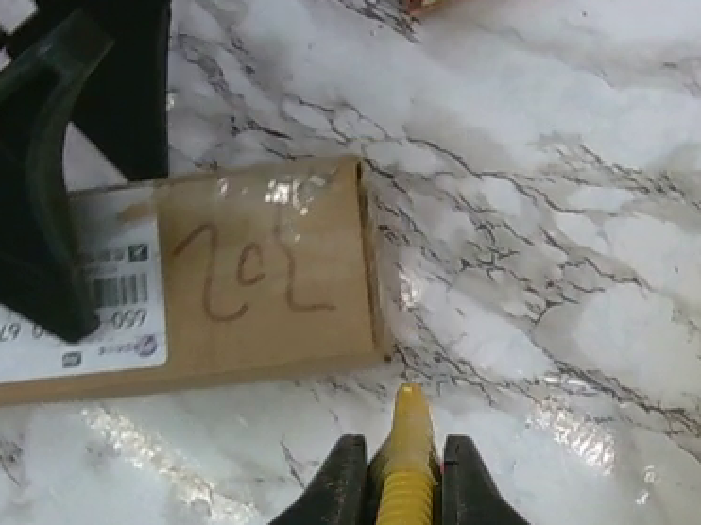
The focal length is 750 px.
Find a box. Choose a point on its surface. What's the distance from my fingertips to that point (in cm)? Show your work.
Where the fingertips would meet: at (411, 455), depth ≈ 14.9 cm
Box: at (237, 276), depth ≈ 26.0 cm
Ahead = object depth - fingertip depth = 26.0 - 14.9 = 11.1 cm
Right of the fingertips ≈ -6.6 cm
Down from the fingertips ≈ -4.8 cm
Straight-line distance = √(ahead² + right² + down²) = √(11.1² + (-6.6)² + (-4.8)²) = 13.8 cm
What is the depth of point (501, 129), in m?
0.337
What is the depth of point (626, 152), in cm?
33.6
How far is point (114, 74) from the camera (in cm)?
28.0
